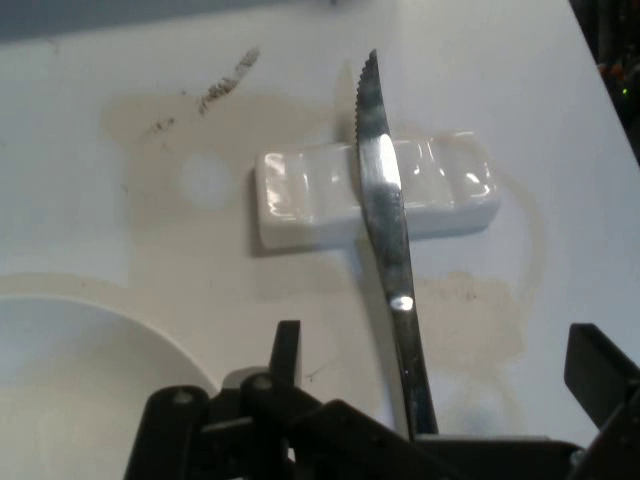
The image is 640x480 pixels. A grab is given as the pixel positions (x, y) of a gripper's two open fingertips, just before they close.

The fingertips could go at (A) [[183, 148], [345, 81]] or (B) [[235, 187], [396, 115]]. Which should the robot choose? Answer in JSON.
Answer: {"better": "B", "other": "finger_hits_object"}

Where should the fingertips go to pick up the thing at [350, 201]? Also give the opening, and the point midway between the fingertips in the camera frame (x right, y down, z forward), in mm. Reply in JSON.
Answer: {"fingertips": [[324, 268], [426, 120]], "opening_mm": 89, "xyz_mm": [25, -22, 264]}

